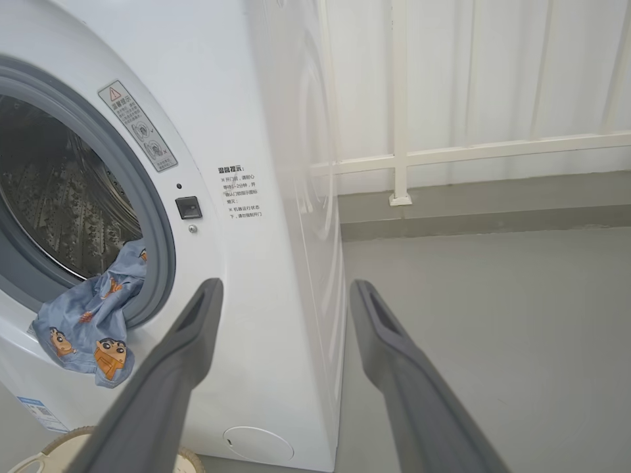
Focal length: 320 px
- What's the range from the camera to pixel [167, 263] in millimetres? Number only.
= 324
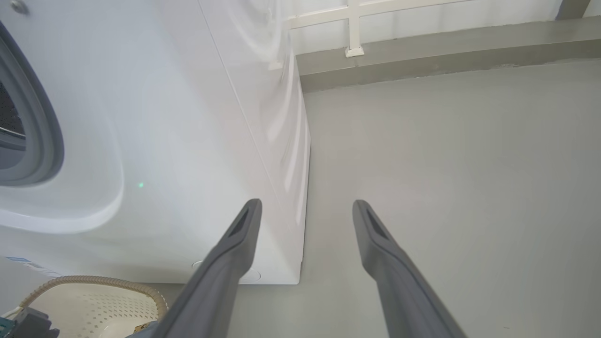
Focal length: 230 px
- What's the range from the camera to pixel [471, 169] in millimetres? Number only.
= 483
